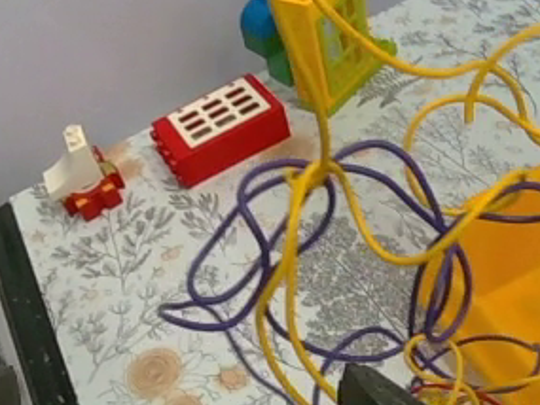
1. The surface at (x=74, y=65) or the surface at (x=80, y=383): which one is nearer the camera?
The surface at (x=80, y=383).
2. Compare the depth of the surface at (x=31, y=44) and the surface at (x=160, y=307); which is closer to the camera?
The surface at (x=160, y=307).
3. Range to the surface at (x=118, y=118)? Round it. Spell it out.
Seventy-two centimetres.
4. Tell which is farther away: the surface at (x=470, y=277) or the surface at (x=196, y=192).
The surface at (x=196, y=192).
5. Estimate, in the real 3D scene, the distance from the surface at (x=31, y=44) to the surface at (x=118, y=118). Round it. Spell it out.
Eleven centimetres.
